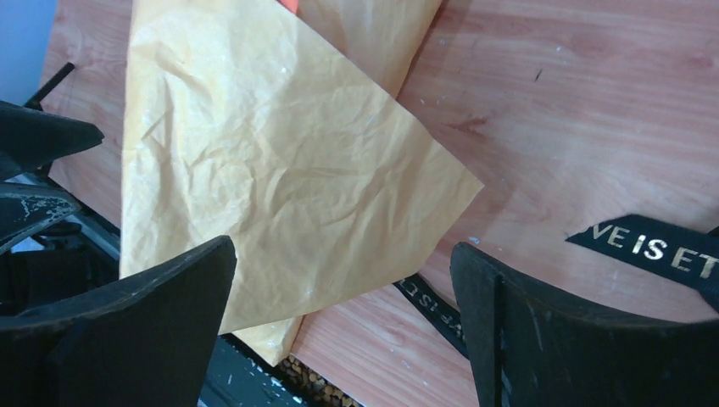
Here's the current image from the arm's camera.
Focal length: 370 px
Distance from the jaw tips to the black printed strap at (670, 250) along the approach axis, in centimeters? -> 0.9 cm
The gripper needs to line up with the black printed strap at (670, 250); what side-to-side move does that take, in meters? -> Right 0.153 m
